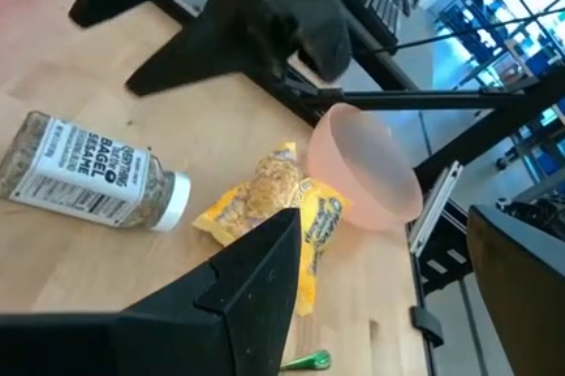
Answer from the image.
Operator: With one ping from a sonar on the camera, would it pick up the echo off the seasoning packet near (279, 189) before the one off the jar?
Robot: no
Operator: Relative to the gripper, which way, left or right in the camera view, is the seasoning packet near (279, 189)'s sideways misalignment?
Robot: left
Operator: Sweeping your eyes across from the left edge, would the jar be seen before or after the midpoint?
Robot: before
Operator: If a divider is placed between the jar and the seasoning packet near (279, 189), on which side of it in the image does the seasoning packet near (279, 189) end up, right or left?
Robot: right
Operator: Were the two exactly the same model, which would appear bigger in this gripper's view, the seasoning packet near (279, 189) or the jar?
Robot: the jar
